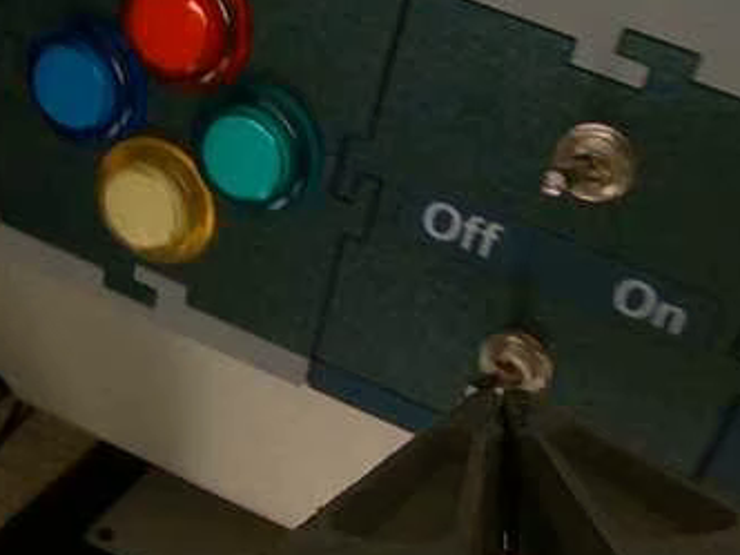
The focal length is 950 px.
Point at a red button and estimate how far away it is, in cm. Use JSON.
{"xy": [183, 16], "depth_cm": 21.0}
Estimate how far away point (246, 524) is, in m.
0.579
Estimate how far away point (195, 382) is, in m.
0.365
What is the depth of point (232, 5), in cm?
21.2
